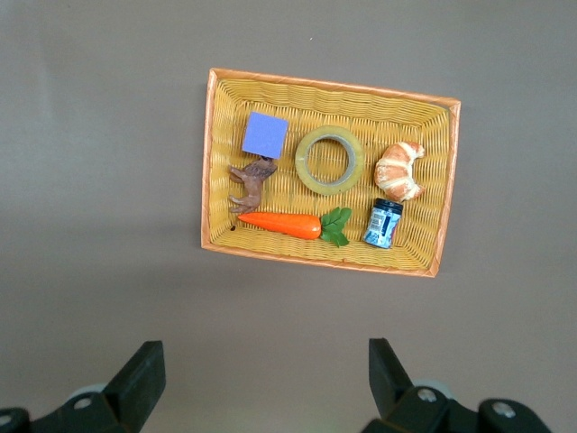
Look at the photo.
Q1. Would a sticker reading 'bigger of the pair' be misplaced if it went on the brown basket at (383, 116) rather than the tape?
A1. No

Q2. Which would leave less of the scene visible when the robot holds it up to its camera, the tape or the brown basket at (383, 116)?
A2. The brown basket

Q3. Sliding the brown basket at (383, 116) straight sideways out of the frame, which way is the shorter trip, right or left?
A3. Right

